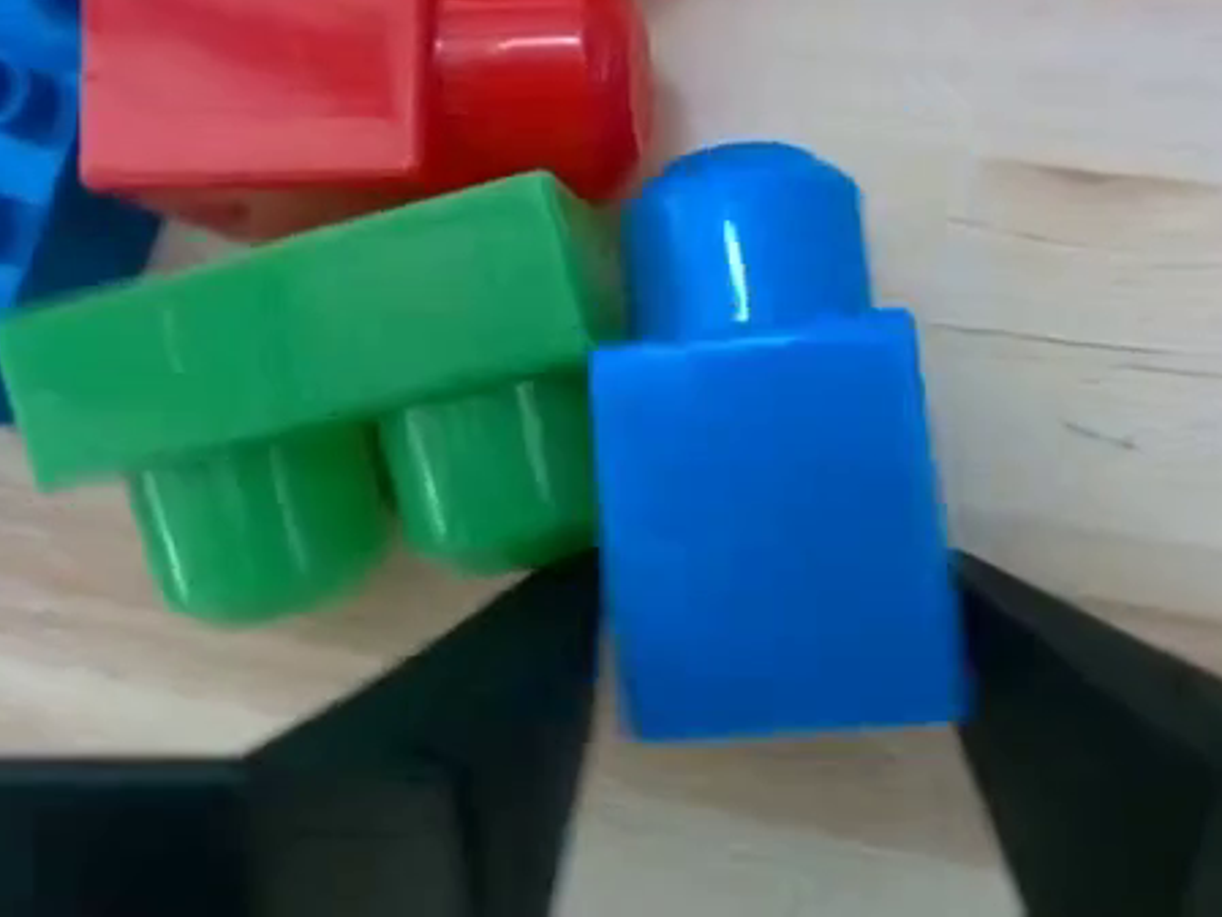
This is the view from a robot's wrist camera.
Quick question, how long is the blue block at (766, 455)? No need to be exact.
around 6 cm
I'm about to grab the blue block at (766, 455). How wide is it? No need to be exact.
around 3 cm
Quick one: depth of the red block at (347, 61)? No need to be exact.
around 9 cm
